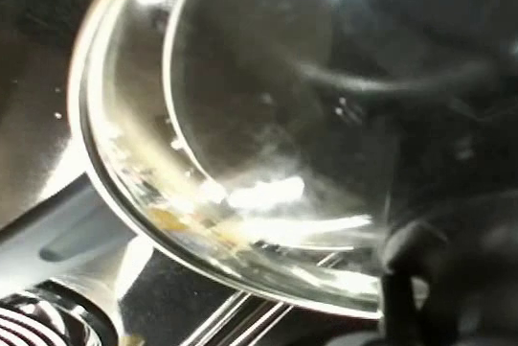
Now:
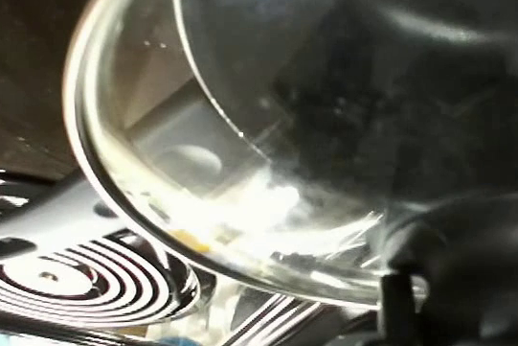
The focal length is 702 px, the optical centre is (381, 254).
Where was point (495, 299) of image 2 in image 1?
moved
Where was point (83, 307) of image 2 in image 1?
out of view
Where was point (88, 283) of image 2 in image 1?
out of view
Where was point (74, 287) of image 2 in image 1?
out of view
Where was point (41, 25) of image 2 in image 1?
out of view
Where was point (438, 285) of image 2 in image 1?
moved
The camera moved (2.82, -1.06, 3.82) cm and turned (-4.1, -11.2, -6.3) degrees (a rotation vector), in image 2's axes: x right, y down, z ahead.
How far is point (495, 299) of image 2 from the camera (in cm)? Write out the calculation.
Same point in image 1: it moved, so can't triangulate
Depth by eye ≈ 15.3 cm
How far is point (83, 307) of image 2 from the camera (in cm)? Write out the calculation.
Same point in image 1: out of view, so can't triangulate
Depth by eye ≈ 56.8 cm
